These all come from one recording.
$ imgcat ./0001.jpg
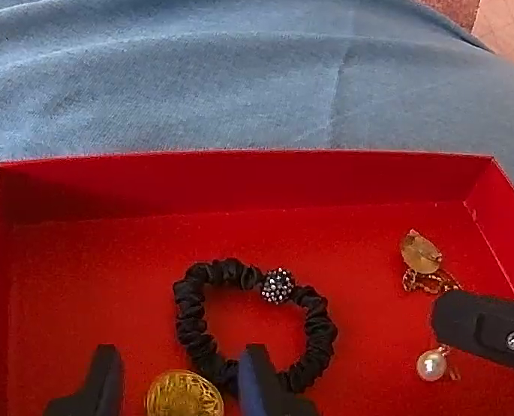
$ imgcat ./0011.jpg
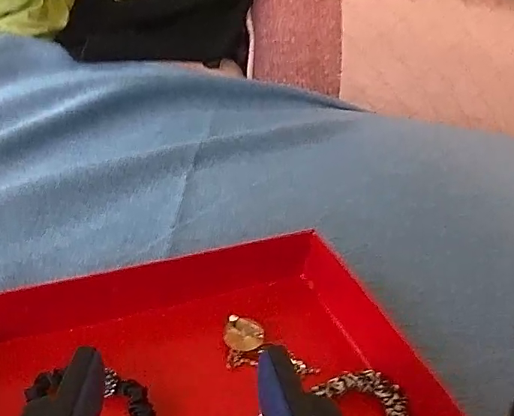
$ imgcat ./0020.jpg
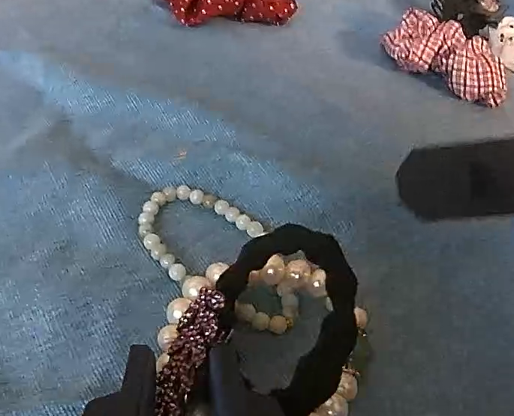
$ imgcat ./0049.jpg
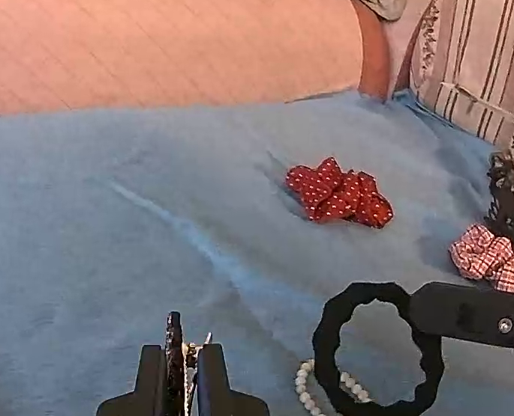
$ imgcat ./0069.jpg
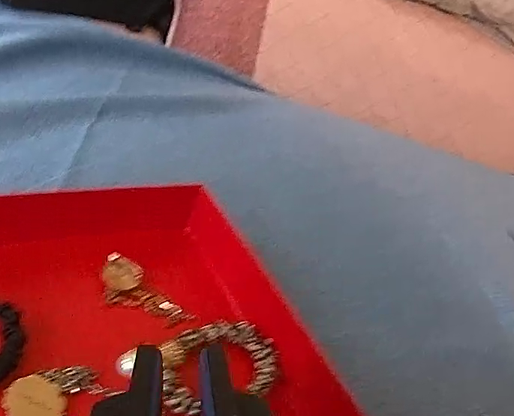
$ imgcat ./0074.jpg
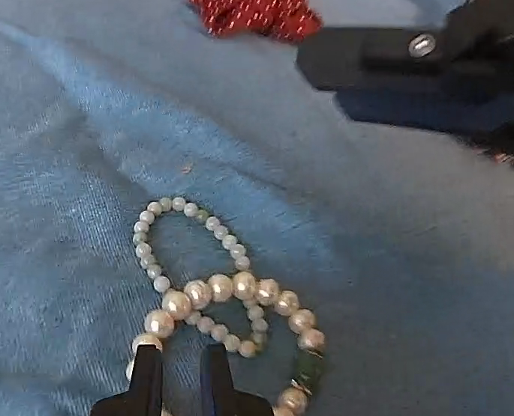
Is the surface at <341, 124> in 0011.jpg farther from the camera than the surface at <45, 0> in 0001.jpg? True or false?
True.

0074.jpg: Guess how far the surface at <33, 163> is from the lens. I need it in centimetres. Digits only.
18.9

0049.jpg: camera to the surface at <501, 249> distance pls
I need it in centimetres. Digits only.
39.1

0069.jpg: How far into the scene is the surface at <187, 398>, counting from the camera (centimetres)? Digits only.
18.5

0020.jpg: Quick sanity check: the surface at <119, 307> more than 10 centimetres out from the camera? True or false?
True.

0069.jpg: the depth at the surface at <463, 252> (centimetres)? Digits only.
40.3

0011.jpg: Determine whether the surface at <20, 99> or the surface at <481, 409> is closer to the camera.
surface at <481, 409>

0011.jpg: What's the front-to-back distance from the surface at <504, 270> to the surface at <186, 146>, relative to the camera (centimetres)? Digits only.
6.5

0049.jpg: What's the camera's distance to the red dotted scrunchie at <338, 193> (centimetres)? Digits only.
39.9

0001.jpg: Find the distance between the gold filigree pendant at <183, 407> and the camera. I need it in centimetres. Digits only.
13.3

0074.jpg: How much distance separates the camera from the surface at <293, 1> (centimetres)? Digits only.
31.6

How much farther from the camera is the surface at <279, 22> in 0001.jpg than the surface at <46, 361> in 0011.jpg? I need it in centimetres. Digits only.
13.2

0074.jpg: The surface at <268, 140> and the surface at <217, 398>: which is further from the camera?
surface at <268, 140>

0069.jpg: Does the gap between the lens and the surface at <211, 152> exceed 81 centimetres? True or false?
False.

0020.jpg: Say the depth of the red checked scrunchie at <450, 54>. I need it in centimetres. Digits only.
28.3

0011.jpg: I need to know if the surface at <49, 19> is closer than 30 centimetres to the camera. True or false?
False.

